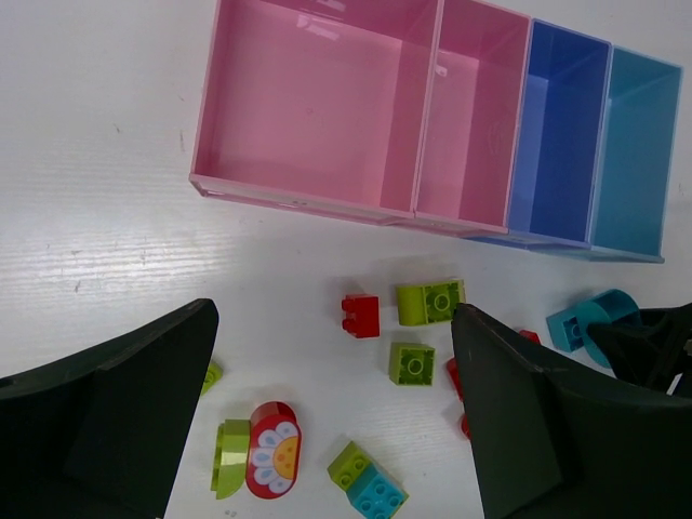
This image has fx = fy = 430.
(1) camera to the teal lego at 589,318 distance pls
A: 204 mm B: 370 mm
Solution: B
(2) dist pixel 433,94 to the teal lego at 589,318?
A: 240 mm B: 139 mm C: 81 mm D: 47 mm
Solution: A
(3) Which of pixel 625,387 and the blue bin at 562,130 is the camera farther from?
A: the blue bin at 562,130 B: pixel 625,387
Solution: A
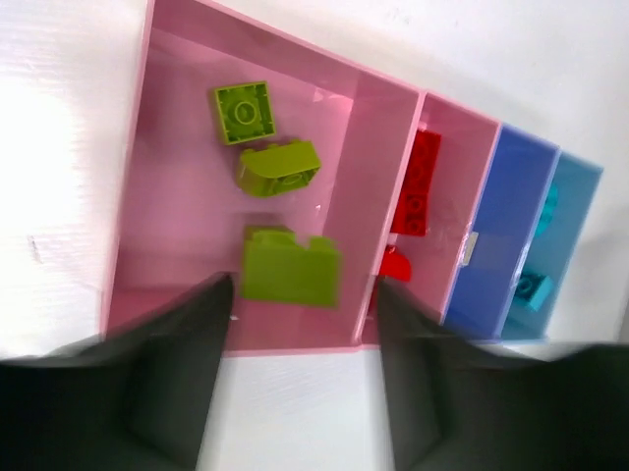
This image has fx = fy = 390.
(4) camera to the square lime brick at 243,113 distance pls
A: 431 mm B: 225 mm
Solution: B
(5) dist the large lime brick at 290,265 to the square lime brick at 243,113?
A: 64 mm B: 35 mm C: 117 mm D: 212 mm
Solution: C
(6) Which of the curved lime brick at 278,167 and the large lime brick at 290,265 is the camera farther from?
A: the large lime brick B: the curved lime brick
Solution: B
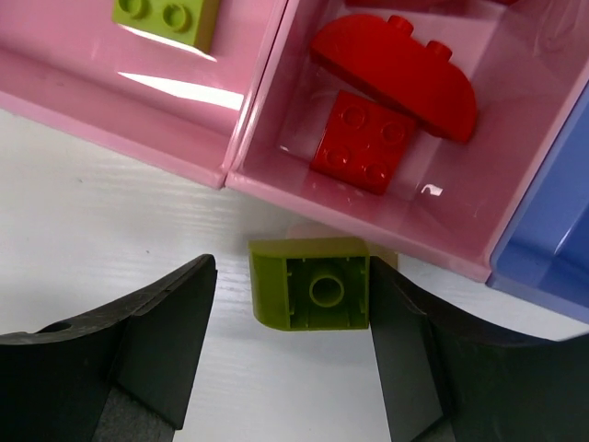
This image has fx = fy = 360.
(7) camera to the lime green lego at 313,295 distance pls
A: 251 mm B: 475 mm C: 132 mm
Solution: C
(8) dist the lime green lego at 313,295 to pixel 466,376?
A: 40 mm B: 79 mm
Solution: B
(9) Which of pixel 114,79 and pixel 466,376 is the camera farther from?
A: pixel 114,79 B: pixel 466,376
Solution: A
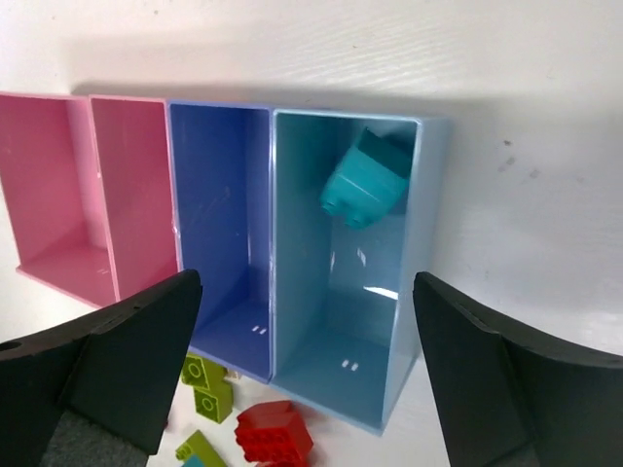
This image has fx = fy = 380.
(10) camera to the light blue bin at 331,331 distance pls
A: 289 mm B: 149 mm C: 558 mm
Solution: A
(11) dist the light blue bin at 331,331 to the tilted teal brick at 362,180?
A: 135 mm B: 87 mm
Solution: A
(12) Which of the tilted teal brick at 362,180 and pixel 299,250 is the camera farther from?
A: pixel 299,250 B: the tilted teal brick at 362,180
Solution: A
